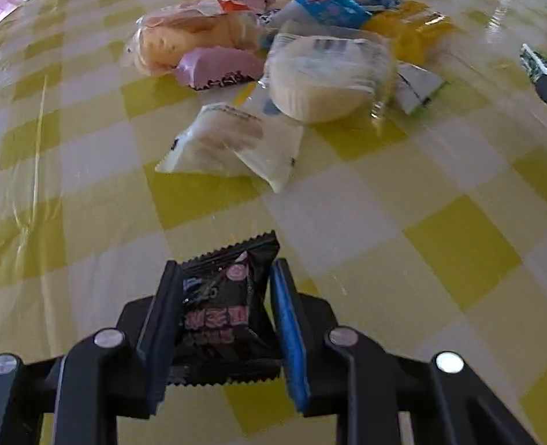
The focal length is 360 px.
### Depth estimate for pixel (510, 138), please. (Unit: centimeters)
22.8

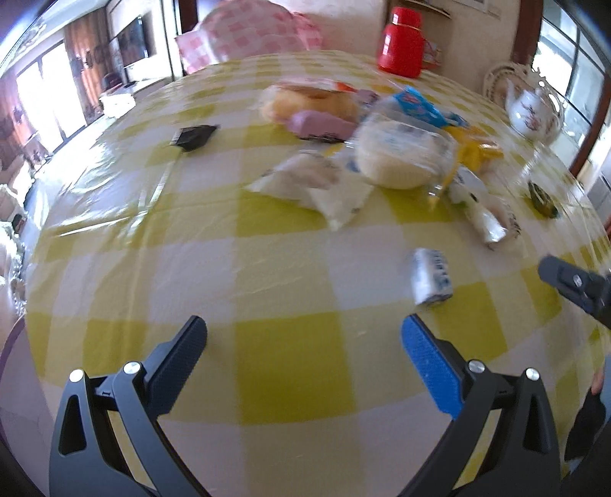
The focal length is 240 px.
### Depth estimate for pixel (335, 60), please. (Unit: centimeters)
54.1

